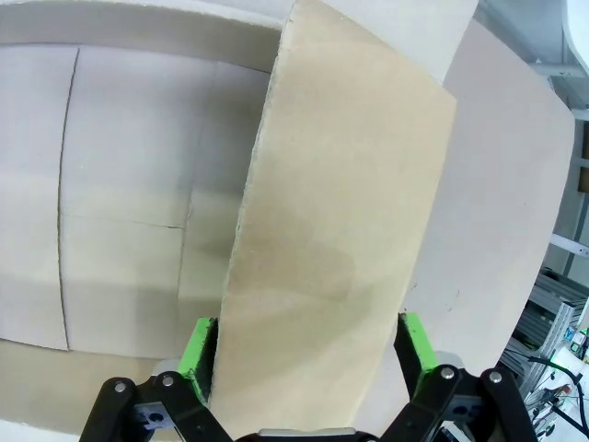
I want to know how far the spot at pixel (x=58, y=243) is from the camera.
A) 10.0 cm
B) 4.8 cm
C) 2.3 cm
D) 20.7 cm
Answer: D)
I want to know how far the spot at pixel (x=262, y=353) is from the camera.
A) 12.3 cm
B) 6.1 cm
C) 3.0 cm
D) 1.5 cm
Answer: A)
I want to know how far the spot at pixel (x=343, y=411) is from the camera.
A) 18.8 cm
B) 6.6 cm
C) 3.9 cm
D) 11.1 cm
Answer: A)
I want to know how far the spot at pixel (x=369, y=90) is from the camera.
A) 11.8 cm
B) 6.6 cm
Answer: A)
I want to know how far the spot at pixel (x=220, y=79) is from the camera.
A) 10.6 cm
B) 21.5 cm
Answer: B)
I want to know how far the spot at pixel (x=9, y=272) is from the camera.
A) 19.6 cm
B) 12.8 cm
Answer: A)
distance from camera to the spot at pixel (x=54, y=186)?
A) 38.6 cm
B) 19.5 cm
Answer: B)
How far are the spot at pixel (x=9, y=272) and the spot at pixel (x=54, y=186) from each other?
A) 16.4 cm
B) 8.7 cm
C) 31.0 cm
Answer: B)
